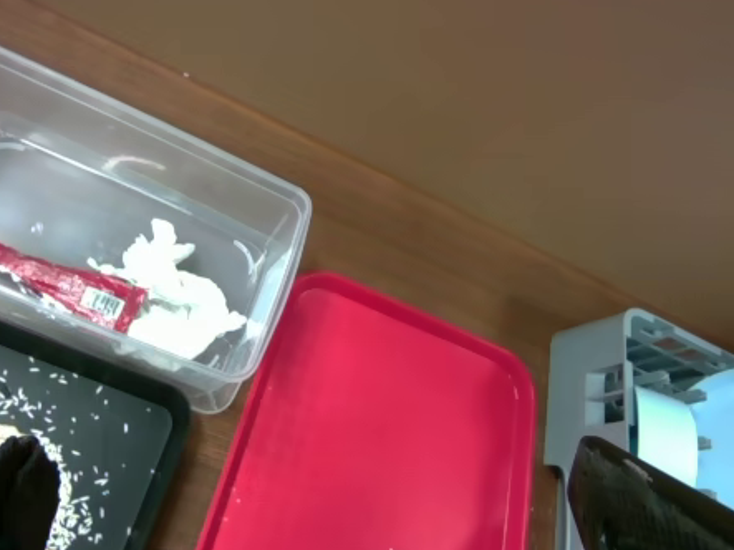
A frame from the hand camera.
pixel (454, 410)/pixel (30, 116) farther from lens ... Pixel (454, 410).
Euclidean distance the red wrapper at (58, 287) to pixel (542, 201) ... 52.8 cm.
